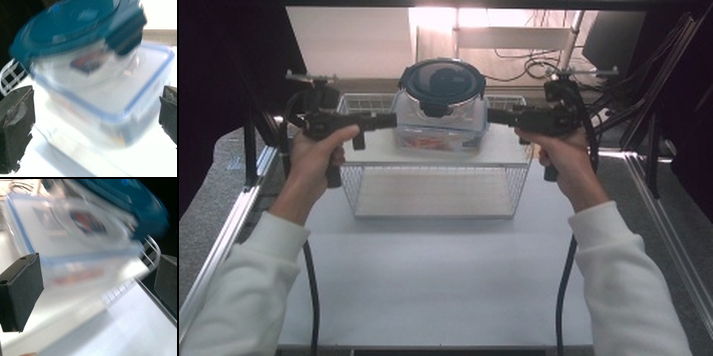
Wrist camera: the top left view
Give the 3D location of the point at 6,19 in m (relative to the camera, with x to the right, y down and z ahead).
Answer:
(-0.534, -0.444, 1.118)

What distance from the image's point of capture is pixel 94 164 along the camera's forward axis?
1.339 ft

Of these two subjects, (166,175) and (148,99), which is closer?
(148,99)

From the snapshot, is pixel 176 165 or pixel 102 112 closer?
pixel 102 112

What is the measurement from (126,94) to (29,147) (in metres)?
0.434

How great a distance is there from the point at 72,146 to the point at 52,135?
8.1 cm

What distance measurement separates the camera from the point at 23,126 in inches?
3.22

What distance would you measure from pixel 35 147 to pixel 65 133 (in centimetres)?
10.5

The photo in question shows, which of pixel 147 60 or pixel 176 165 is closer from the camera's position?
pixel 147 60

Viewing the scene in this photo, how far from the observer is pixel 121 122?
0.579 feet

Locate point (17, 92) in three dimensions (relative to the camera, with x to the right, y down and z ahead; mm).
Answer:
(-37, 2, 91)

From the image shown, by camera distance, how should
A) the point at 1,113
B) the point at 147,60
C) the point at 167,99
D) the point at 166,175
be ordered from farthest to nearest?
the point at 166,175
the point at 147,60
the point at 167,99
the point at 1,113

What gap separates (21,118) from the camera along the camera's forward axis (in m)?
0.080

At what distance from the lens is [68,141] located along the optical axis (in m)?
0.476

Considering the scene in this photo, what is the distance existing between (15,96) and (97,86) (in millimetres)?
135

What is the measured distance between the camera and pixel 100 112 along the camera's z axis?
18.6cm

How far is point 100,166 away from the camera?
402mm

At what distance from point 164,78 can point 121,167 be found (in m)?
0.255

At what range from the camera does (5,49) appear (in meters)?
1.177

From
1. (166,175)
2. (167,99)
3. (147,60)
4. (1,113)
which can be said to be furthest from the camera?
(166,175)

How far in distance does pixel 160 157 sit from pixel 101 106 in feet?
0.840

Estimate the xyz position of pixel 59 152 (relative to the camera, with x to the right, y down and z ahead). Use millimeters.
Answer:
(-80, 173, 480)

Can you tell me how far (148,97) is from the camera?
191 millimetres
